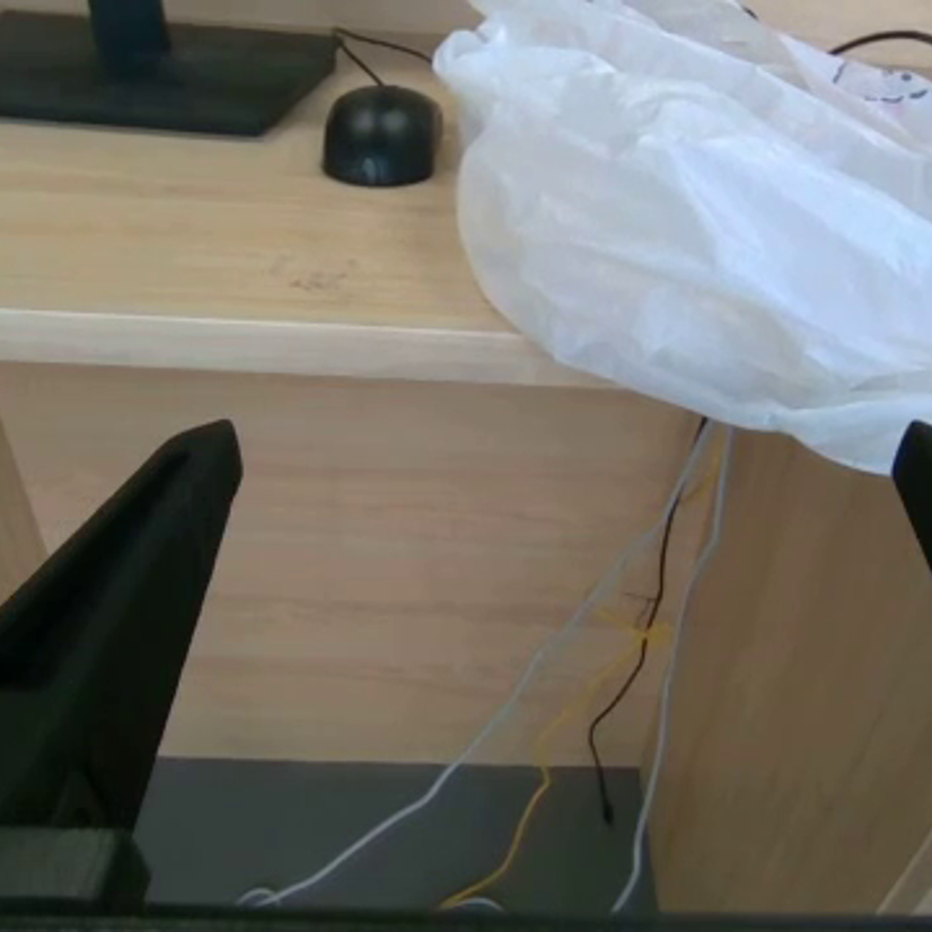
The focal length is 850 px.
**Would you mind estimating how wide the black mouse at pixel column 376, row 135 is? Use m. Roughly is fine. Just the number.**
0.05

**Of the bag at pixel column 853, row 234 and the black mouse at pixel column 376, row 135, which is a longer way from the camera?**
black mouse

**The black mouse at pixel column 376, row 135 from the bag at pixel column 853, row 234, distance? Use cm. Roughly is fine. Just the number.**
23

